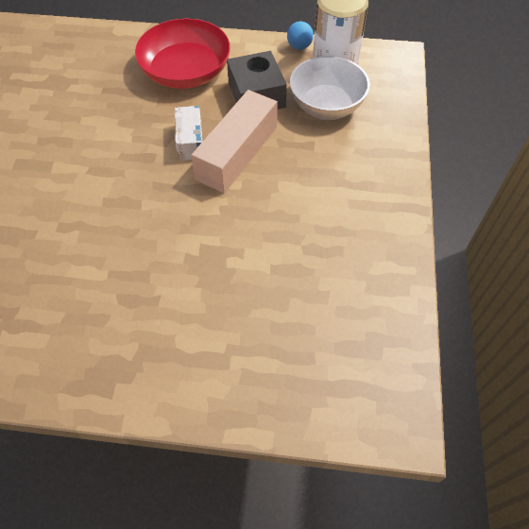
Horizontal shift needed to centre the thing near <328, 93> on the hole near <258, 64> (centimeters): 11.1
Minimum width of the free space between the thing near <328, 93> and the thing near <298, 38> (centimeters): 6.3
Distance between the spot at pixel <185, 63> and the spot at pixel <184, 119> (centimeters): 15.5
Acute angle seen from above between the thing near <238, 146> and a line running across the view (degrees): 60
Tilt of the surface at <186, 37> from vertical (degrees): 46
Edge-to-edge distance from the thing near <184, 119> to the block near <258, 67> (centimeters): 6.1
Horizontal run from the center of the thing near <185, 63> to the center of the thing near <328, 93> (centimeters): 23.7
